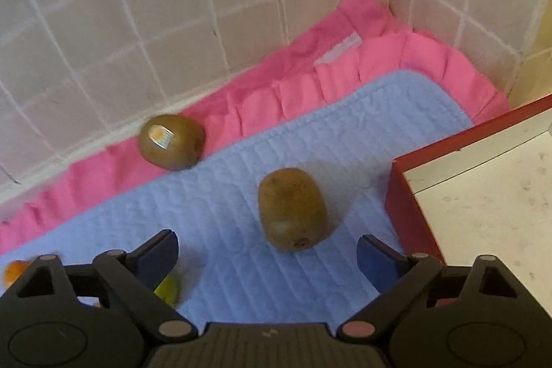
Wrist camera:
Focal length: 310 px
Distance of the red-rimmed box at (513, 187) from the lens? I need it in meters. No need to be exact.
Around 0.22 meters

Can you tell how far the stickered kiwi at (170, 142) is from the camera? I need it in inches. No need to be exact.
Around 11 inches

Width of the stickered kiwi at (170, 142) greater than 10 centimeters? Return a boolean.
False

